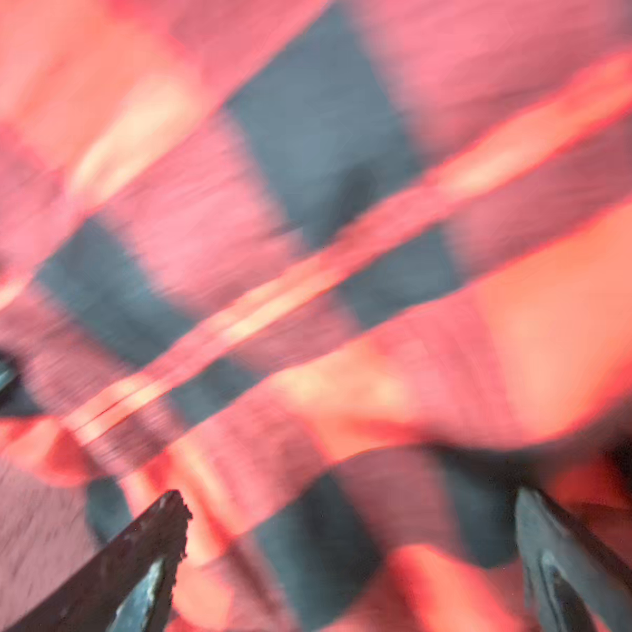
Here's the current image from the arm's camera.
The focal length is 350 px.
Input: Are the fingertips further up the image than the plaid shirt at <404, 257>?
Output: No.
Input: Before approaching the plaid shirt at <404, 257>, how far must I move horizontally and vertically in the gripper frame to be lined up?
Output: Shift 1.3cm right and 6.0cm up.
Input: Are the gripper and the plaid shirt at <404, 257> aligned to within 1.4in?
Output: no
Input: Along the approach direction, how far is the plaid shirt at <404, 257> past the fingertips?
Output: It's 1.9cm.
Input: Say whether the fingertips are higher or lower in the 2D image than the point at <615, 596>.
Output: The fingertips are higher in the 2D image.
